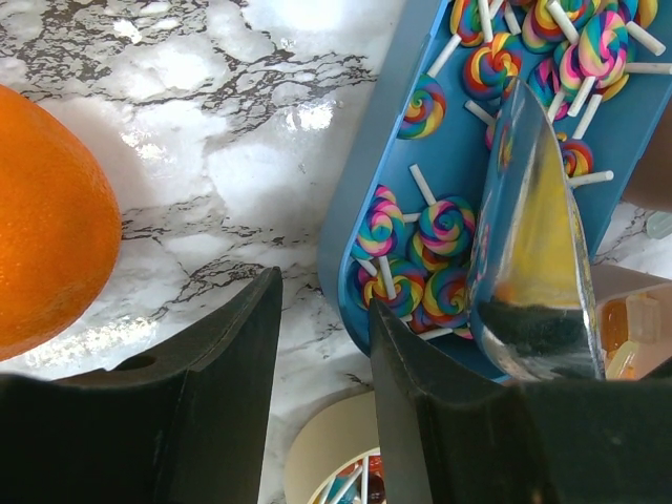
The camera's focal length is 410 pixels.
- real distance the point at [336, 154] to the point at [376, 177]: 1.6 inches
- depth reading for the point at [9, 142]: 3.6 inches
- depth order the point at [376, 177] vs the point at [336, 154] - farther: the point at [336, 154]
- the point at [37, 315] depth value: 3.9 inches
